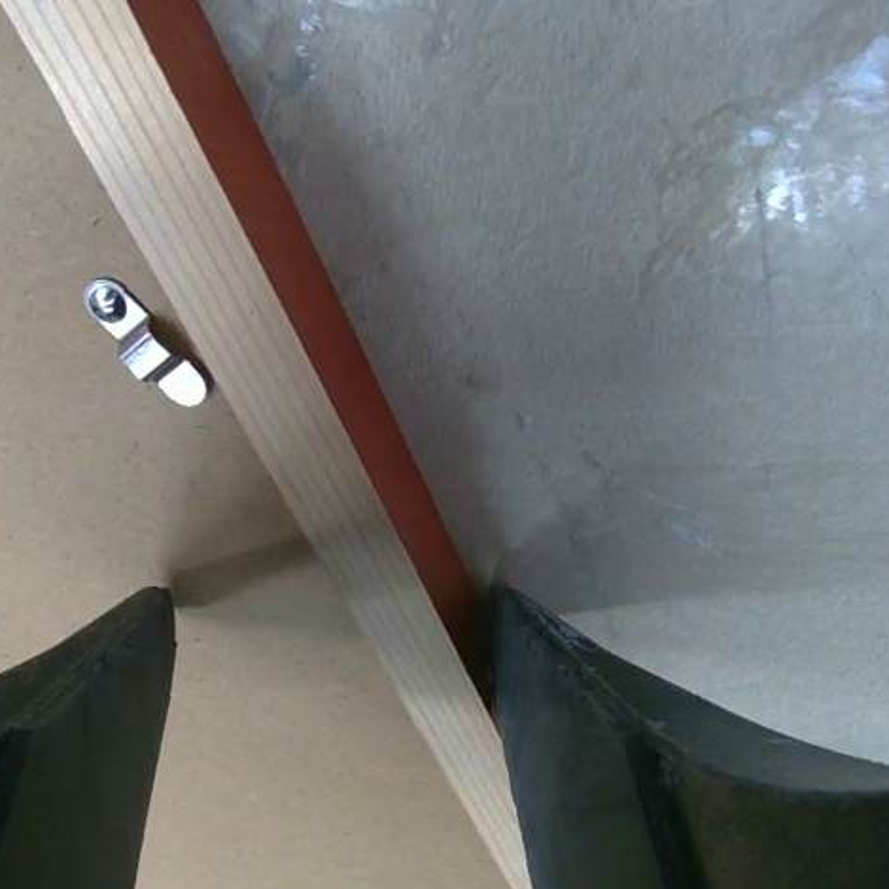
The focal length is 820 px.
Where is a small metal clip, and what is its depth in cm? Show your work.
Pixel: (114, 307)
Edge pixels: (89, 284), (194, 404)
Span in the image = sqrt((194 - 89)**2 + (404 - 284)**2) = 159 px
Actual span ~ 2.5 cm
Depth = focal length * actual span / span in the image = 820 * 2.5 / 159 = 12.9 cm
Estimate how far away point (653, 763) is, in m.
0.071
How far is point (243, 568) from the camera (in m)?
0.158
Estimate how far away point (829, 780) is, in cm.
6.1
